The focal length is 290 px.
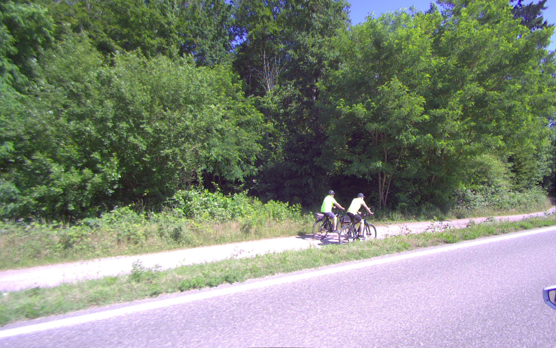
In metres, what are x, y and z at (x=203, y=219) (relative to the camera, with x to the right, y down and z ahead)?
(-2.96, 1.62, 11.02)

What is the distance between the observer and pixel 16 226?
346 inches

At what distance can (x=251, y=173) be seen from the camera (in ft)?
69.0

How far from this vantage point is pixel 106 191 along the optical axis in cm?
1025

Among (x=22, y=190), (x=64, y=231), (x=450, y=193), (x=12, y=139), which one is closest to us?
(x=64, y=231)

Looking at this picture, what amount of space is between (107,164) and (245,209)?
641 cm

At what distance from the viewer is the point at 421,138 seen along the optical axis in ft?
41.5

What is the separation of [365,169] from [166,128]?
9.55m

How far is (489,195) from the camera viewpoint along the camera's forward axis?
21797mm

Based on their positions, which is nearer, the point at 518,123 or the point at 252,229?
the point at 252,229

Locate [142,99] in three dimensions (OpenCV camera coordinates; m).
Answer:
(-4.73, -2.53, 9.78)

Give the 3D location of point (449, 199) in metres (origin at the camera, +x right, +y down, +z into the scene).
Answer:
(10.36, 1.38, 17.40)

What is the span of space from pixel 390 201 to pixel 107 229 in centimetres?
1500

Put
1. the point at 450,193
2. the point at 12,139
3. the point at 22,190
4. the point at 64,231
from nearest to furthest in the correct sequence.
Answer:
the point at 64,231 < the point at 22,190 < the point at 12,139 < the point at 450,193

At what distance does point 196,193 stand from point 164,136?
2547 millimetres

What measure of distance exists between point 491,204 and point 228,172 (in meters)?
19.8

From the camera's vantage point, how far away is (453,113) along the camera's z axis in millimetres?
11989

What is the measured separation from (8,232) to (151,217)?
3.89m

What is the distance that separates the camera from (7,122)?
409 inches

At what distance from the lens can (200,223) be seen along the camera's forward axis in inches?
418

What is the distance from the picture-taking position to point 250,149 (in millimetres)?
18413

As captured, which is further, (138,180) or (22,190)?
(138,180)

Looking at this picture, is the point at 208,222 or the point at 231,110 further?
the point at 231,110
